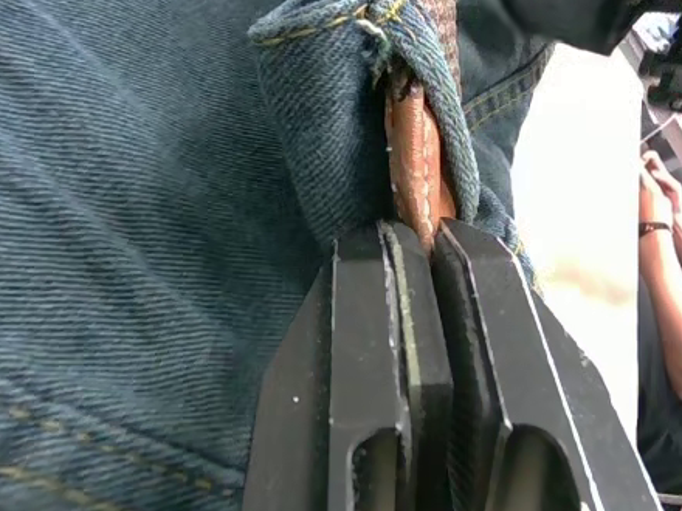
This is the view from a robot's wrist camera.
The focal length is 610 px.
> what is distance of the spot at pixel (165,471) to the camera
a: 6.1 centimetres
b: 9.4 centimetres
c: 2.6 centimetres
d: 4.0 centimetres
b
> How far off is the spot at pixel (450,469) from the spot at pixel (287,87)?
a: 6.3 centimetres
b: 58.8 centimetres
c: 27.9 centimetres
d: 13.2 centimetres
a
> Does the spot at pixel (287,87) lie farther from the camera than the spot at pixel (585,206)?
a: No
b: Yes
a
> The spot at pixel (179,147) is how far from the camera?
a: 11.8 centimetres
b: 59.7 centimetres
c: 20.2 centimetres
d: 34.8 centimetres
a
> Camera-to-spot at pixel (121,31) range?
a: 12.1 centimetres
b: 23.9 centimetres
a
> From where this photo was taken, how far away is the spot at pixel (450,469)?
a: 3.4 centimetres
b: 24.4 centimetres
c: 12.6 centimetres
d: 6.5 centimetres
d
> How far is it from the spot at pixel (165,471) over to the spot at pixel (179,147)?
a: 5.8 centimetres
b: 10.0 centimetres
a
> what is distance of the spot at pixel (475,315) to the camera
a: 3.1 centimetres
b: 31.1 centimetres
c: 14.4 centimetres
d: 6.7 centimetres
d
